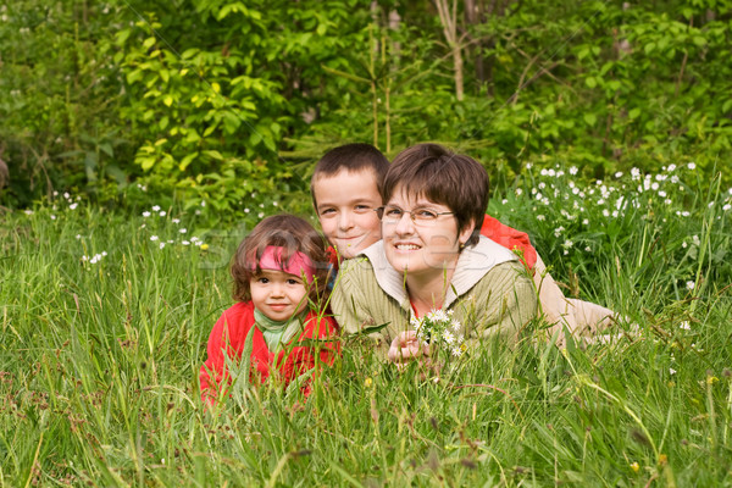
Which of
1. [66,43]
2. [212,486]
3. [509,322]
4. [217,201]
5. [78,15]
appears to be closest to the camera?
[212,486]

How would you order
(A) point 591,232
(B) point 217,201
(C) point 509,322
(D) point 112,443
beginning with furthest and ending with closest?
(B) point 217,201
(A) point 591,232
(C) point 509,322
(D) point 112,443

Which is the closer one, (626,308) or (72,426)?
(72,426)

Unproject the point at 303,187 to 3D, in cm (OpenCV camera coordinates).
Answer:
(-53, -48, 646)

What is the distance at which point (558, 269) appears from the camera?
3.63 metres

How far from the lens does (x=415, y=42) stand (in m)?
6.90

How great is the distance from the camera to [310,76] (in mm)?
6719

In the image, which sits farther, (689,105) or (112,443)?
(689,105)

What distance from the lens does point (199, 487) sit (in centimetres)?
163

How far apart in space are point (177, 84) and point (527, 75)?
3.99 meters

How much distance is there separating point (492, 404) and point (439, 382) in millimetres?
175

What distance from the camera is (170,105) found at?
6.35 metres

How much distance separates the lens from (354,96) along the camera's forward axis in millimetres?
6836

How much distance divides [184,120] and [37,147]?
4.28ft

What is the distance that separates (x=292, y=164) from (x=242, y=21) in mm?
1293

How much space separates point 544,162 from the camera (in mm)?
5695

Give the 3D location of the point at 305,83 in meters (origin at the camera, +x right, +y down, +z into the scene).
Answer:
(-0.58, -1.53, 7.25)

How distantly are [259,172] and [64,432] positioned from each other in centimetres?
450

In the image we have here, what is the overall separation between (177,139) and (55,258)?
124 inches

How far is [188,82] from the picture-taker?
6309 mm

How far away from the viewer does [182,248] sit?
13.4 ft

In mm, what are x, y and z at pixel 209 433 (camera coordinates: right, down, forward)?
(-416, 503, 2016)
